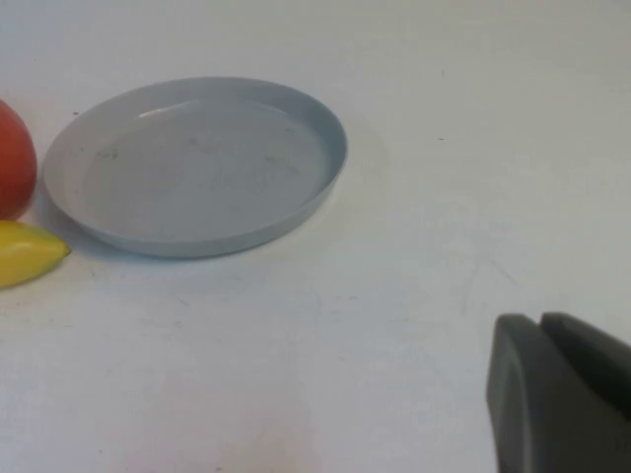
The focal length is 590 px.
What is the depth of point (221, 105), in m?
0.432
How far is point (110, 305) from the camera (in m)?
0.295
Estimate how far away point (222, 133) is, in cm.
40.8
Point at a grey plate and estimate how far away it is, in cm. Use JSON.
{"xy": [196, 163], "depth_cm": 38.4}
